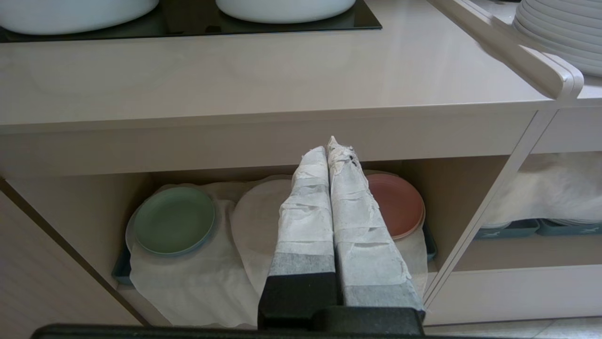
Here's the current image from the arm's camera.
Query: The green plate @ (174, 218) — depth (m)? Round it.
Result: About 0.78 m.
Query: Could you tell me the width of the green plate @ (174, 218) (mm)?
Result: About 194 mm.
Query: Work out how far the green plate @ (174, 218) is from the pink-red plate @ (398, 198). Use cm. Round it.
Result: About 57 cm.
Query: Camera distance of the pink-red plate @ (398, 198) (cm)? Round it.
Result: About 75 cm.
